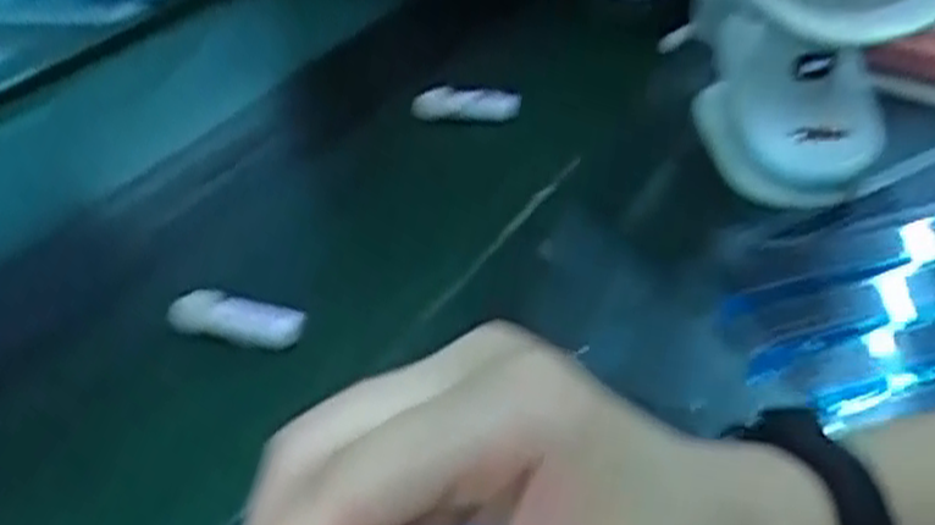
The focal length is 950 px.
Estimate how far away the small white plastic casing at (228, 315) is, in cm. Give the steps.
Edge pixels: (169, 305), (302, 333)
True span ≈ 7.0 cm
Apparent span = √((302 - 169)² + (333 - 305)²) = 136 px
Distance from the camera = focal length · true span / apparent span = 950 · 7.0 / 136 = 48.9 cm
